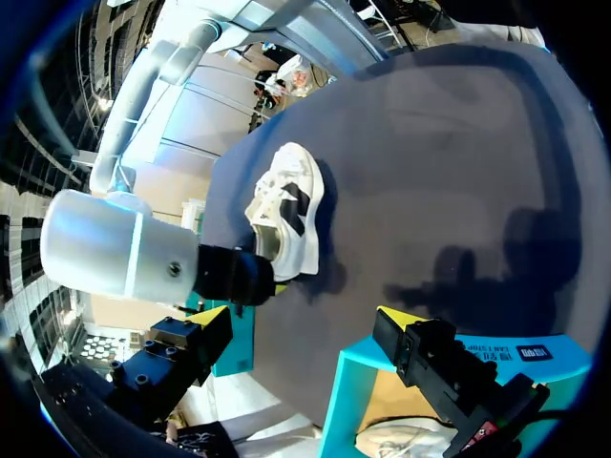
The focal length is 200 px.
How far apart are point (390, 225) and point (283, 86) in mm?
2714

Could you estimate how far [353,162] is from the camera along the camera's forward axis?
409mm

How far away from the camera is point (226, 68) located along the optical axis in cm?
201.3

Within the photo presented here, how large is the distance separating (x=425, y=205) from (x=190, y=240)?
1.139 feet

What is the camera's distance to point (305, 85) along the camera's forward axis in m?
1.819

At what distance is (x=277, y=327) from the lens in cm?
50.2

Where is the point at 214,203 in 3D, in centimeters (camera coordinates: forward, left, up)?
(98.6, 47.2, 15.9)

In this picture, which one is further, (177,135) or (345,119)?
(177,135)

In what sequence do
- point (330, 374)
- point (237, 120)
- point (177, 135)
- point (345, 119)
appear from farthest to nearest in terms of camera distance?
point (237, 120) → point (177, 135) → point (345, 119) → point (330, 374)

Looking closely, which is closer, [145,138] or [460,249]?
[460,249]

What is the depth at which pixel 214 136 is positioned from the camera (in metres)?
2.115

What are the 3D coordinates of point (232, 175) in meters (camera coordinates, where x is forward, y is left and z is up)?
(0.871, 0.331, 0.273)

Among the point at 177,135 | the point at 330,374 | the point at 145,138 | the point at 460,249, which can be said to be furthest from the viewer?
the point at 177,135

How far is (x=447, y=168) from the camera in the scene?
0.875ft

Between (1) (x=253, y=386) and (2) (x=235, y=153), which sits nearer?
(2) (x=235, y=153)

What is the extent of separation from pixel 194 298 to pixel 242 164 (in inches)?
24.50

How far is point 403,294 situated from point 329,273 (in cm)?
16.2

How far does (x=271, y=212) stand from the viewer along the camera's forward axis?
0.332 m

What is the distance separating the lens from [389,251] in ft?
1.083

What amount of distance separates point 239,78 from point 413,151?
120.11 inches

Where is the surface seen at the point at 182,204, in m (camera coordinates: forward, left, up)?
(1.918, 1.325, 0.320)

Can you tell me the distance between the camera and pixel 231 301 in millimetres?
238

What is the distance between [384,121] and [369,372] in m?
0.487
